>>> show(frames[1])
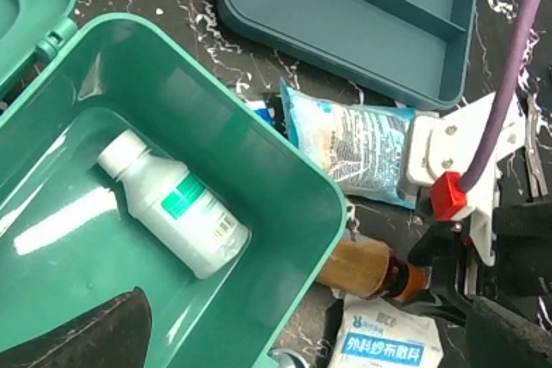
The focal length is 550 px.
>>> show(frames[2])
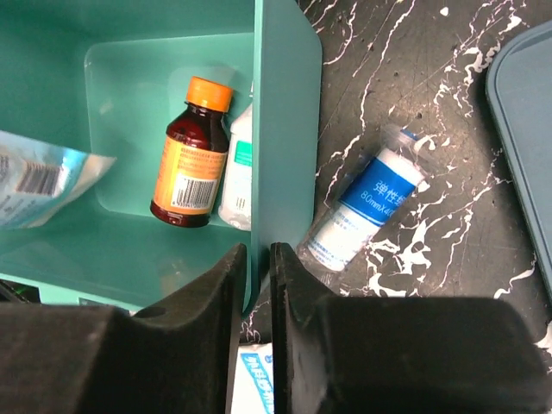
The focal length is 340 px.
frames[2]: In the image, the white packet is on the left.
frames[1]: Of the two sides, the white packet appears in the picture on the right.
